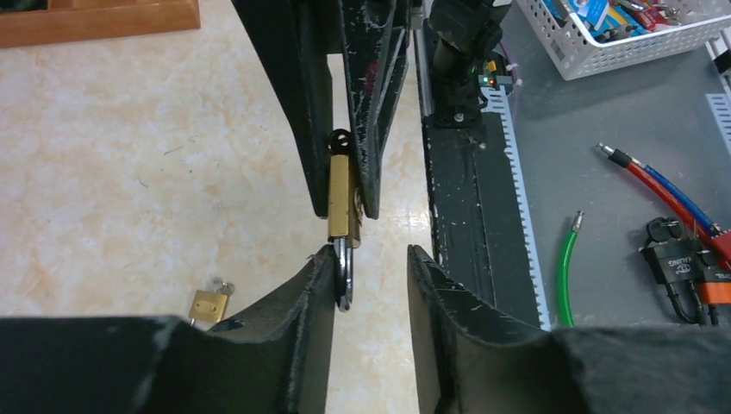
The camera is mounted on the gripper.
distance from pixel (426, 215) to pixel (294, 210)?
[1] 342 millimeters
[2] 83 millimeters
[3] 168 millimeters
3
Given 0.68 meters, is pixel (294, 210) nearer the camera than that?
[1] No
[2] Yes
2
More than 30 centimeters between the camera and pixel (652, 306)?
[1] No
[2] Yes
2
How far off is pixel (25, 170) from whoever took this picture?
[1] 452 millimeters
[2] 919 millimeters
1
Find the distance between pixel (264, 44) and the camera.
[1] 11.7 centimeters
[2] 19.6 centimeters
1
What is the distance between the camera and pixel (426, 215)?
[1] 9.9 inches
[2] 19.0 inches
2
